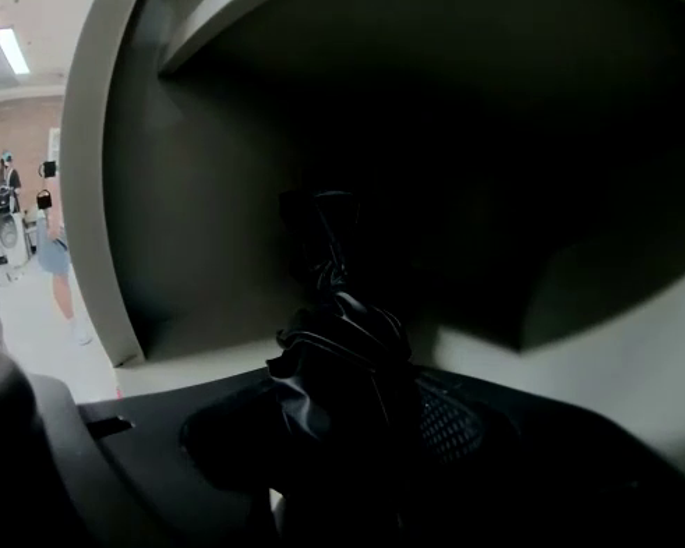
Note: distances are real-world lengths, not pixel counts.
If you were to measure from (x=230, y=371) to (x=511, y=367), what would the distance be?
23.5 cm

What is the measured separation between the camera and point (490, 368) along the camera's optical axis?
157 millimetres

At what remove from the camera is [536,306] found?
17.8cm

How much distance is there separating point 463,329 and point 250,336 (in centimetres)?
21.1

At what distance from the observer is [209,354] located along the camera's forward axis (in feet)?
0.450

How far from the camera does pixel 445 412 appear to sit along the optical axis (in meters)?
0.063

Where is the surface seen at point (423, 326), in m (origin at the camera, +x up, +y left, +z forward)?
(-0.056, -0.083, 0.207)

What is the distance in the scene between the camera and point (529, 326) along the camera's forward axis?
18.0 centimetres

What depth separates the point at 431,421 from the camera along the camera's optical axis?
0.230ft

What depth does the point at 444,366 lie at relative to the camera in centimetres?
16.0

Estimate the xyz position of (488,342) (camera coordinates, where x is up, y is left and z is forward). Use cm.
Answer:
(-7.5, -15.3, 19.1)

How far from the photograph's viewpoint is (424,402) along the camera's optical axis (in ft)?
0.245

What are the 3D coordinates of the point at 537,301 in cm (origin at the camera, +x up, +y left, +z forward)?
(-3.5, -21.2, 17.8)

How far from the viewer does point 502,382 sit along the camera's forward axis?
141 mm
